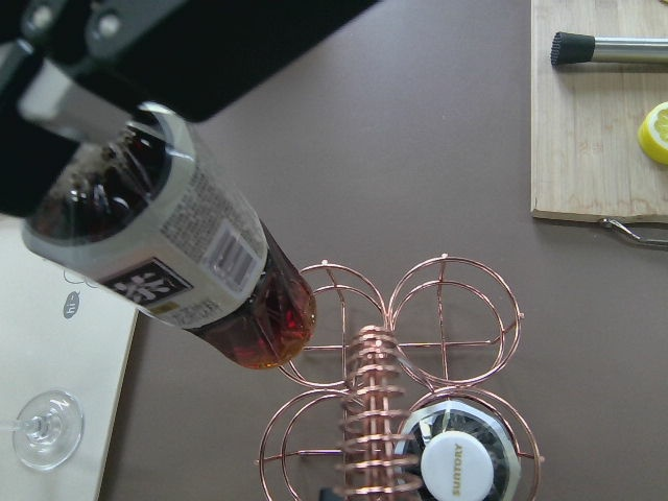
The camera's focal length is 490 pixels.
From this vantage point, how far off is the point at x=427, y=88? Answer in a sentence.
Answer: That's 53.3 cm.
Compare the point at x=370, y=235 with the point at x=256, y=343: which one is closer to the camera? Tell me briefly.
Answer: The point at x=256, y=343, by the look of it.
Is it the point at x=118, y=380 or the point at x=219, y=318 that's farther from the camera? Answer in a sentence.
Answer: The point at x=118, y=380 is further.
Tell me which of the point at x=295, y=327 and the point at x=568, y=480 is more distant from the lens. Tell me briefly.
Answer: Looks like the point at x=568, y=480.
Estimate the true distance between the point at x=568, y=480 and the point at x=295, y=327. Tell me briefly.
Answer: Around 26.6 cm.
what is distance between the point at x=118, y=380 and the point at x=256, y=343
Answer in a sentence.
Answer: The distance is about 25.4 cm.
